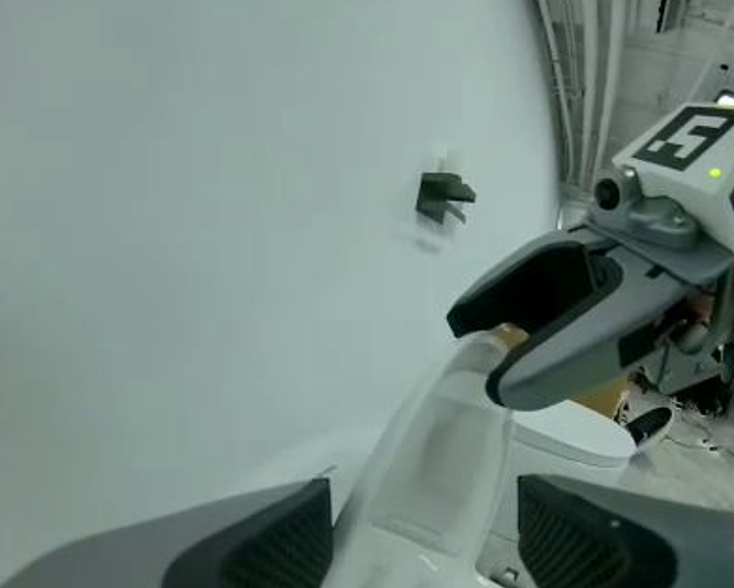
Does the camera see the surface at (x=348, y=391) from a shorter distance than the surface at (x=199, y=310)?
No.
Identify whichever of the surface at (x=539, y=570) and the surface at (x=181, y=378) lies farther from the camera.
the surface at (x=181, y=378)
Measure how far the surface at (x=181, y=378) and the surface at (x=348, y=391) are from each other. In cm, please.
The distance is about 38.7 centimeters.
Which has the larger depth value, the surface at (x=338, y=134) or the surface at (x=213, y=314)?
The surface at (x=338, y=134), I'd say.
